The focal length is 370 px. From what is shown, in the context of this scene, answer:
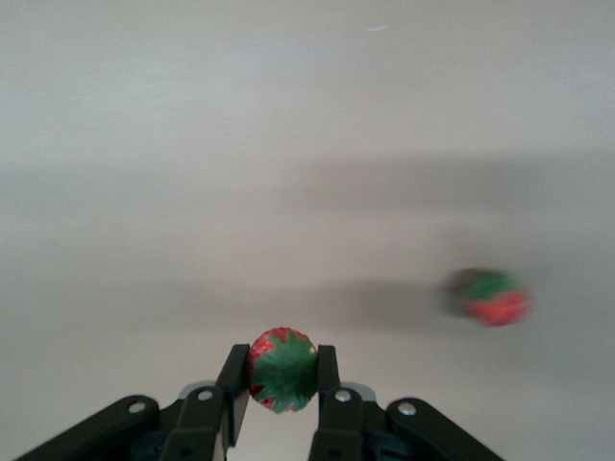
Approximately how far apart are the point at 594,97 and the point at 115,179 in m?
0.288

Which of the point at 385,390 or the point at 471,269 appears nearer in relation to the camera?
the point at 471,269

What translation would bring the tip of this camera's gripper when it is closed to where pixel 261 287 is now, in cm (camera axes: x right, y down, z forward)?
(-2.2, -2.2, 8.7)

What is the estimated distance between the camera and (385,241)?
23.5 centimetres

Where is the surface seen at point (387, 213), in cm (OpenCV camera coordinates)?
(4.8, -1.1, 23.0)

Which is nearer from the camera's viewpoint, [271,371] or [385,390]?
[271,371]

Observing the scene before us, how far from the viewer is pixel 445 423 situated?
10.3cm

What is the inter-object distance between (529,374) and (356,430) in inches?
8.25

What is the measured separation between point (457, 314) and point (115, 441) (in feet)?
0.686

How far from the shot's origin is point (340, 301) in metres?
0.248

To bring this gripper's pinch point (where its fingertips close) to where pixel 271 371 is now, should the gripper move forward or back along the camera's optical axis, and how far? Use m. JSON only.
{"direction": "back", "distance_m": 0.029}

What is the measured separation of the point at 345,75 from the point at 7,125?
217mm

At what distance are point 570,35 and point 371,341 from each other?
0.696 feet

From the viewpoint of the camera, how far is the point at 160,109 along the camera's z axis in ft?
0.740

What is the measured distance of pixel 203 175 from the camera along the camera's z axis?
234 mm

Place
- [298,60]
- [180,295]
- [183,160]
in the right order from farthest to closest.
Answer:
[180,295] → [183,160] → [298,60]

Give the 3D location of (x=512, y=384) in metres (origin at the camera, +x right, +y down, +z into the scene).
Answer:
(0.139, 0.105, 0.253)

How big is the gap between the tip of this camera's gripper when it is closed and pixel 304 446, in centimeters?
15.7

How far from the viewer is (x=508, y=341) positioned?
246 mm

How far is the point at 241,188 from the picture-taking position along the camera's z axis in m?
0.234

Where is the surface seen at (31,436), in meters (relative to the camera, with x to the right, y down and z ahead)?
(-0.231, 0.170, 0.307)

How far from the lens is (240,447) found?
288mm

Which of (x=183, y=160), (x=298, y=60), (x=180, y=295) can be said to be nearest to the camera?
(x=298, y=60)

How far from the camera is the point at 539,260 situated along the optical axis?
0.754 ft

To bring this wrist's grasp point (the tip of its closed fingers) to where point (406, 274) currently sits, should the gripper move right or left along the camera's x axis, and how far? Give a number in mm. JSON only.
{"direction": "right", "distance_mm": 73}

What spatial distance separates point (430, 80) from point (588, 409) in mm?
245
